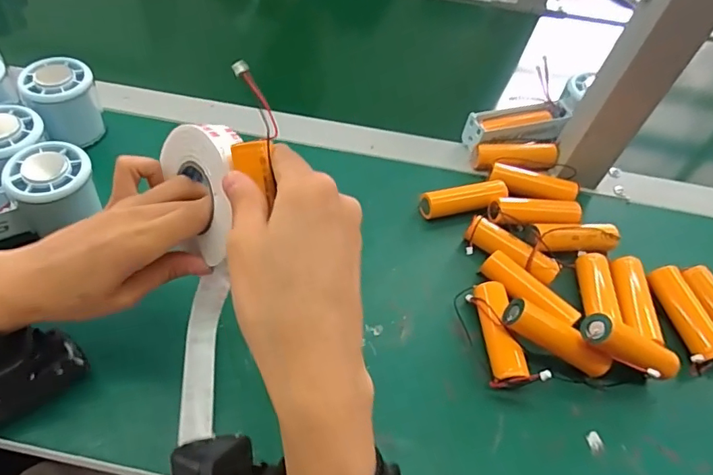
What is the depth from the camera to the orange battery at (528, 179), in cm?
43.5
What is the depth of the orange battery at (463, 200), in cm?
41.8
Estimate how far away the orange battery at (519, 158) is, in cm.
45.5
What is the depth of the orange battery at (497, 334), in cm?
34.2
